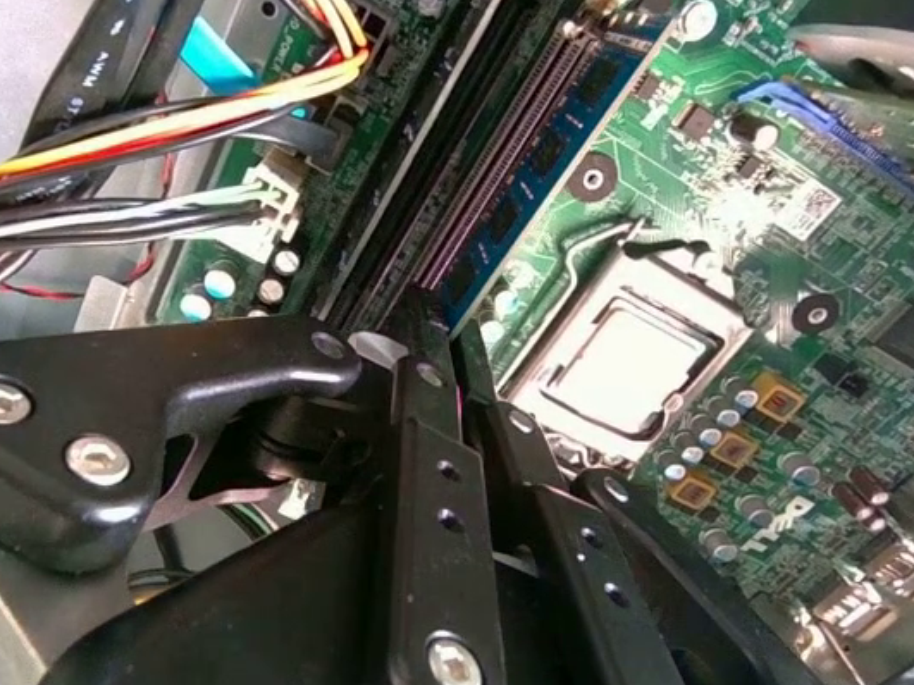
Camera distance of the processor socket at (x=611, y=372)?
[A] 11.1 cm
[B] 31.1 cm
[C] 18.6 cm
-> C
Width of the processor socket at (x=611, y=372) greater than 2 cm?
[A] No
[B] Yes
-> B
